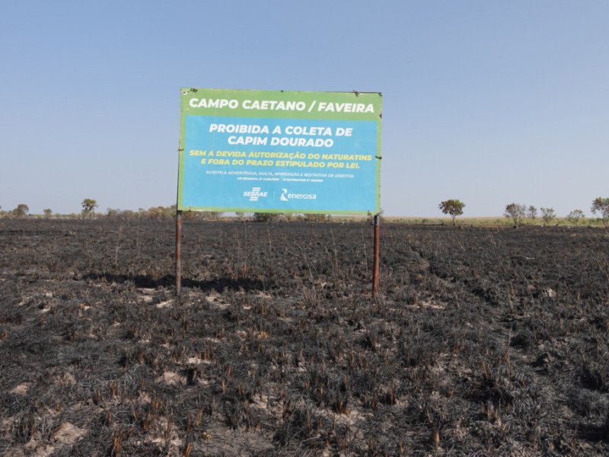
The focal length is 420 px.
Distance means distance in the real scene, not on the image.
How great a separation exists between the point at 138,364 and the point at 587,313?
9.61 meters

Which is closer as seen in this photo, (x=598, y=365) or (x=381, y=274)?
(x=598, y=365)

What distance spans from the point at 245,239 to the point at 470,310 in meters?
20.3

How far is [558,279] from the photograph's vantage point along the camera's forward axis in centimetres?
1408

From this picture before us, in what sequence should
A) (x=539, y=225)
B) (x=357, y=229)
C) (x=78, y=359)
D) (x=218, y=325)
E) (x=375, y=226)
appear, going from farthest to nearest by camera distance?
(x=539, y=225)
(x=357, y=229)
(x=375, y=226)
(x=218, y=325)
(x=78, y=359)

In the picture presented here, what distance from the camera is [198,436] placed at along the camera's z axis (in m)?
4.35

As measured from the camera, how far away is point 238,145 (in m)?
10.3

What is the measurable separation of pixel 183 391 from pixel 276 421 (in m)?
1.37

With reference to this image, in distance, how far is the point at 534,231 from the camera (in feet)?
155

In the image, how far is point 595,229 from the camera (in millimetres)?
52578

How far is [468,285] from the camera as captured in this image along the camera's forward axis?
13.3m

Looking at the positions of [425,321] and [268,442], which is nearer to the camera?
[268,442]

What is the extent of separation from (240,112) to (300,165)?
197cm

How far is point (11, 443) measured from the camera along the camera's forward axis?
403 cm

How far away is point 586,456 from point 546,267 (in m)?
14.0

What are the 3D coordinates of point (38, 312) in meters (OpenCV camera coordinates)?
(-5.64, 1.78, 8.84)

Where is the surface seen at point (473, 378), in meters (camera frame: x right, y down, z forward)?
(2.36, 2.10, 6.00)

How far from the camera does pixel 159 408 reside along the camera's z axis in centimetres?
472

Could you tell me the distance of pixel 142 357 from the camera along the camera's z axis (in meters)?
6.25

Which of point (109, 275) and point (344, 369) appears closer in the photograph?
point (344, 369)

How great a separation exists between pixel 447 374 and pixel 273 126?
6.82m

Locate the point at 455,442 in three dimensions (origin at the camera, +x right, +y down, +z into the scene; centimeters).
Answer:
(157, 221, 444)

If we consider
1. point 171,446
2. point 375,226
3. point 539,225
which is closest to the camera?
point 171,446
